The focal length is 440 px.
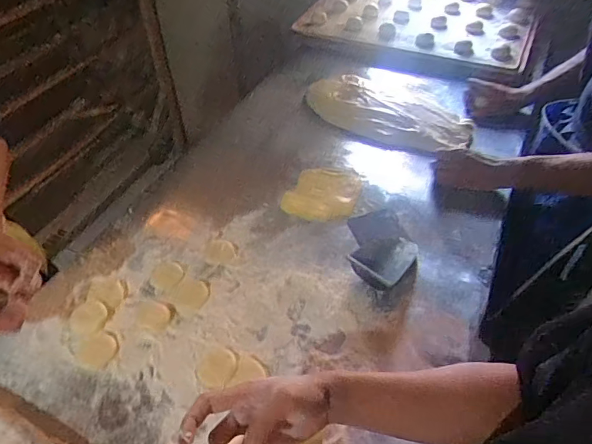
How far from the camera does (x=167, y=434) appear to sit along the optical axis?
22.06 inches

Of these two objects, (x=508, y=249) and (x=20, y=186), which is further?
(x=20, y=186)

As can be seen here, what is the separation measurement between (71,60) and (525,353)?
2100 mm

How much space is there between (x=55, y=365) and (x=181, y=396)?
192mm

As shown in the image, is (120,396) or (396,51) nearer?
(120,396)

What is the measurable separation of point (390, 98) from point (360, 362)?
0.695 meters

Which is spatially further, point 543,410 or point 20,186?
point 20,186

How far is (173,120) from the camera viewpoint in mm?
2262

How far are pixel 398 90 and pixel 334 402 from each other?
883 millimetres

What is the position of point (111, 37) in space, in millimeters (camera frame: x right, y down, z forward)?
(-768, -768, 1842)

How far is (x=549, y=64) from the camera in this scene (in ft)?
4.040

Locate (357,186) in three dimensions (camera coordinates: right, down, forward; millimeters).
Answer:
(123, -71, 882)

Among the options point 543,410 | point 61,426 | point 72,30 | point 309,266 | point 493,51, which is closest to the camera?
point 543,410

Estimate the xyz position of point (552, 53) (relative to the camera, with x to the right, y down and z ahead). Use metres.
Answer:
(0.726, -0.478, 1.254)

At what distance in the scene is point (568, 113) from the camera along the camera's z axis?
95.0 centimetres

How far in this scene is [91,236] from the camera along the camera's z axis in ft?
7.676

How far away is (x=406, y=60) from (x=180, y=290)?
0.972m

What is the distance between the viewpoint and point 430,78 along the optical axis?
1223mm

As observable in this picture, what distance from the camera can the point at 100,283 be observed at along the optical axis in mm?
717

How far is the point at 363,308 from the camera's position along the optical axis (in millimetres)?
685

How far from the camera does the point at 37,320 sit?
2.187 ft

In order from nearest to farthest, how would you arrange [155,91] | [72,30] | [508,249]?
[508,249], [72,30], [155,91]

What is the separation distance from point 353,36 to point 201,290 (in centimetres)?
103.1
